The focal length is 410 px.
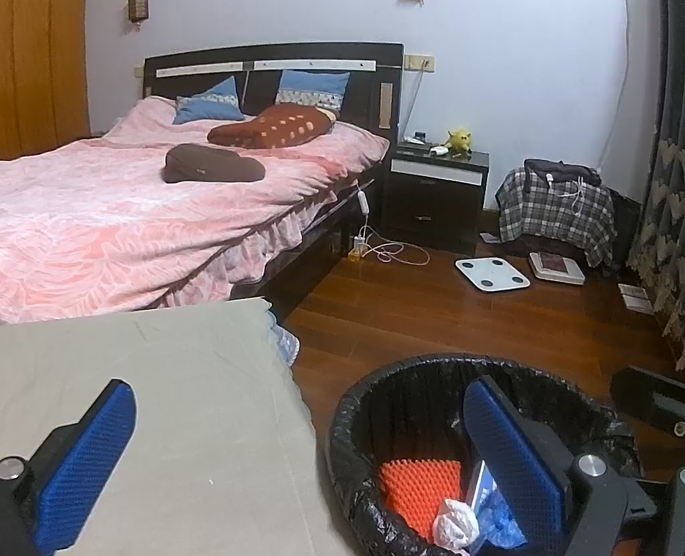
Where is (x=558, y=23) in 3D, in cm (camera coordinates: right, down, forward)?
(119.1, -131.9, 164.1)

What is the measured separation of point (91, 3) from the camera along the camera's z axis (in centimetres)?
245.0

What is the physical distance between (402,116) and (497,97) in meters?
0.550

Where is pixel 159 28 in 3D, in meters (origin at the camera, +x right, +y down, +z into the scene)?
(-1.310, -1.852, 2.393)

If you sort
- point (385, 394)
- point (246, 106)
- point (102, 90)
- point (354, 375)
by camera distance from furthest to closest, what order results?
point (102, 90), point (246, 106), point (354, 375), point (385, 394)

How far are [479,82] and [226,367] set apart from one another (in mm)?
2059

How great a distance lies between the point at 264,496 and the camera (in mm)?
327

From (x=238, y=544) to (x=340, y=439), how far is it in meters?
0.134

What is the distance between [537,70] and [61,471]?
7.709ft

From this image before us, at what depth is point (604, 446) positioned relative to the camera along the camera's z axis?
359mm

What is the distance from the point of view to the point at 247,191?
1145 mm

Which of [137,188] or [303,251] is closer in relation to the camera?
[137,188]

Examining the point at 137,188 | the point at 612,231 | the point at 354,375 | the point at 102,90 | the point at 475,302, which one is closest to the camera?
the point at 137,188

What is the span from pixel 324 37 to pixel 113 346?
2214 millimetres

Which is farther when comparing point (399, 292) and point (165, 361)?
point (399, 292)

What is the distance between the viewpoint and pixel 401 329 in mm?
1433

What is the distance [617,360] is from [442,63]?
1.689m

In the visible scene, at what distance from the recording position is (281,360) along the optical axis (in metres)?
0.520

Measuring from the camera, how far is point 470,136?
207.4cm

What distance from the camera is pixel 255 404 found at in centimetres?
43.3

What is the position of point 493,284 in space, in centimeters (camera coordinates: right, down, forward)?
(66.5, 3.3, 171.8)

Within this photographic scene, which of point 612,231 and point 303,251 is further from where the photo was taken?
point 612,231

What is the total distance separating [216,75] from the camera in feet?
7.708
